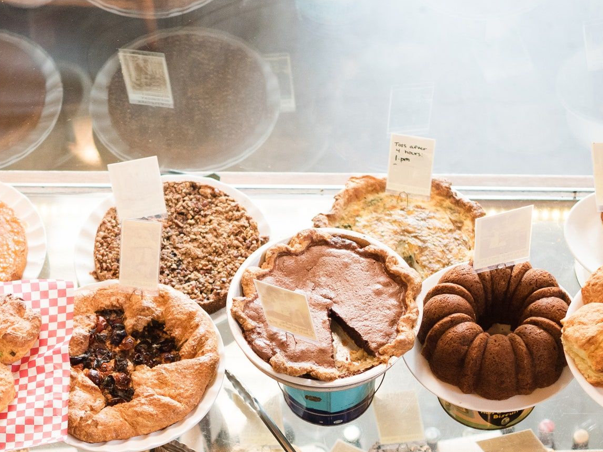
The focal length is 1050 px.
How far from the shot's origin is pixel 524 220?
2421 mm

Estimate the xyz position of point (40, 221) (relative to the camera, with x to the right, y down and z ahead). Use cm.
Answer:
(-69, -1, 273)

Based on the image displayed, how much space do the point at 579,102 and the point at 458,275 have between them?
952 millimetres

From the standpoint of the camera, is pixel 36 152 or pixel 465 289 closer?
pixel 465 289

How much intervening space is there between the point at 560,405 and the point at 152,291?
3.28 ft

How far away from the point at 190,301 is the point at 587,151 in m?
1.26

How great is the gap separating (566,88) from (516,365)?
1144 millimetres

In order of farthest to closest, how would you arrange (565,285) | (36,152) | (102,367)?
(36,152) > (565,285) > (102,367)

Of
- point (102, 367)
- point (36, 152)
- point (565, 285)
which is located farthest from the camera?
point (36, 152)

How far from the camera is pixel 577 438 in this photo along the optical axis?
2489 mm

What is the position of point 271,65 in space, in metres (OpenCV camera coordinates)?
(-0.10, -0.51, 3.34)

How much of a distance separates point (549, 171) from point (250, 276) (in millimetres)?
1084

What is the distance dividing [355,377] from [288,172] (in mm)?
947

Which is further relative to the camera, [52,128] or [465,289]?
[52,128]

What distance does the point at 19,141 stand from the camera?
10.8 ft

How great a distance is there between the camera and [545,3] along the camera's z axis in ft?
9.58

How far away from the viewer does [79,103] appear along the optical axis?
3.14 metres

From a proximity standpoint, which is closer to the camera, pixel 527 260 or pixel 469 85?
pixel 527 260

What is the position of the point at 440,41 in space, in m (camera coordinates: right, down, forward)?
(0.41, -0.55, 3.19)

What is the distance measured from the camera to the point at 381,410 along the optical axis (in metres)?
2.57

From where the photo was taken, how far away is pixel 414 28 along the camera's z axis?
10.3 feet

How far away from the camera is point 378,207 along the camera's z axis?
9.14 ft

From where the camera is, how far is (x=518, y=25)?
122 inches
